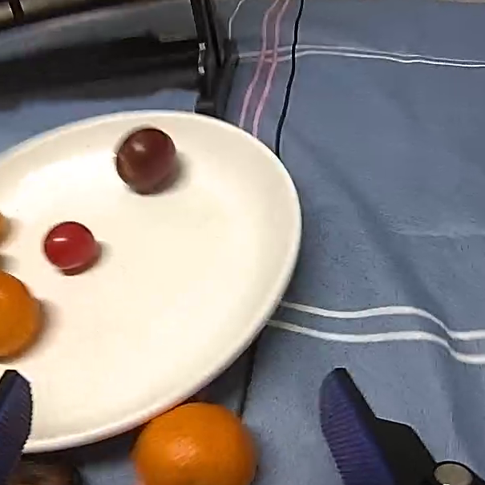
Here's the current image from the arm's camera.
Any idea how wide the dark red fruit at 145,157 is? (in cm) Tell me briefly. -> I'd estimate 4.0 centimeters.
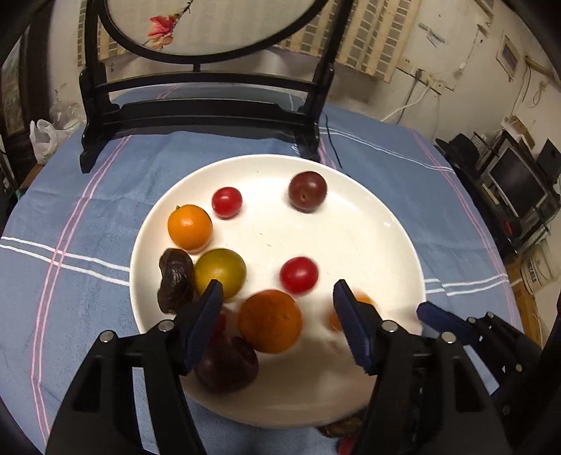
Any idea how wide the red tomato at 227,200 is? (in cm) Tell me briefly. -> I'd estimate 2.8 centimeters.
